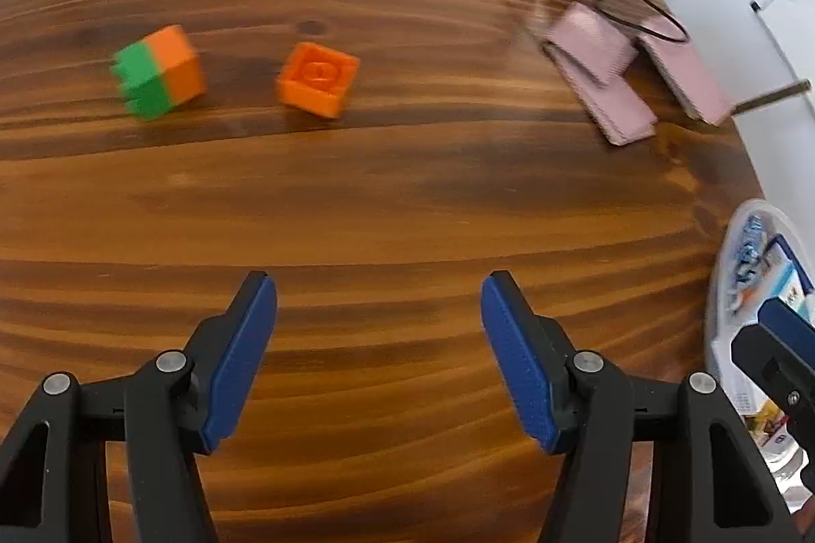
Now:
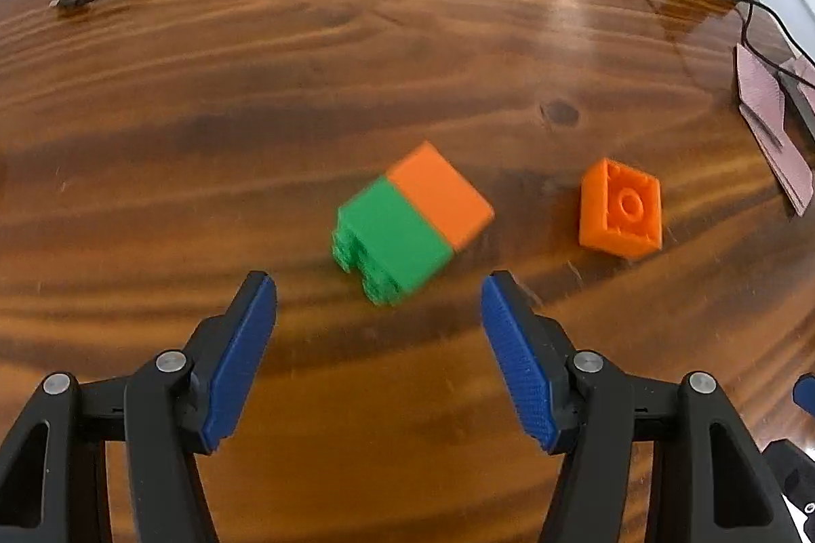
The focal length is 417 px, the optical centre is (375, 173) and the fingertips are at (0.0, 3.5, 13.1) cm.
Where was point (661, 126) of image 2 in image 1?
[420, 44]
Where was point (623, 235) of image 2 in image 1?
[299, 85]
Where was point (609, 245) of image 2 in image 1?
[294, 97]
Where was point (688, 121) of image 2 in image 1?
[461, 44]
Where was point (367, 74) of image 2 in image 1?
[185, 5]
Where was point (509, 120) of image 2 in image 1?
[266, 30]
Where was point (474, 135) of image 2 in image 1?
[234, 37]
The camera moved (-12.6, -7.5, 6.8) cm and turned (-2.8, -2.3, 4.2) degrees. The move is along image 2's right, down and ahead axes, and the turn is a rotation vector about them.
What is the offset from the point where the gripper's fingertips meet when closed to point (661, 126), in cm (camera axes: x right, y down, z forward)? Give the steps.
Same point in image 1: (420, 44)
Lens distortion: too large to triangulate
Depth by eye ≈ 19.2 cm
Right of the camera ≈ 16.0 cm
Down from the camera ≈ -2.6 cm
From the fingertips = (right, down, depth) − fingertips = (16.0, -2.6, 19.2) − (0.0, 3.5, 13.1) = (16.0, -6.1, 6.1) cm
Between the fingers? no
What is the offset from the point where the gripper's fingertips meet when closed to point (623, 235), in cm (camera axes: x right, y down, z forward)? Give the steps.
Same point in image 1: (299, 85)
Lens distortion: too large to triangulate
Depth by eye ≈ 13.6 cm
Right of the camera ≈ 9.4 cm
Down from the camera ≈ 2.3 cm
From the fingertips = (right, down, depth) − fingertips = (9.4, 2.3, 13.6) − (0.0, 3.5, 13.1) = (9.4, -1.2, 0.5) cm
Between the fingers? no
